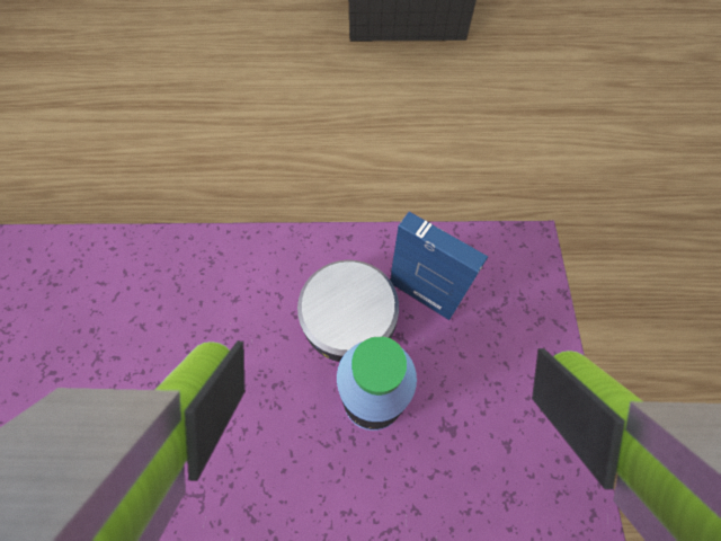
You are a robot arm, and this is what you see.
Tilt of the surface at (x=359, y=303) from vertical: 90°
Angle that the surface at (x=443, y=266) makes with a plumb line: 0°
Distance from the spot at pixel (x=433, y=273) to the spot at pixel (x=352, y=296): 7 cm
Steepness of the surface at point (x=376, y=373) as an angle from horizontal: 0°
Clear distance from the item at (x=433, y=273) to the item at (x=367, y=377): 7 cm
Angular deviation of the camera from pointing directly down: 24°
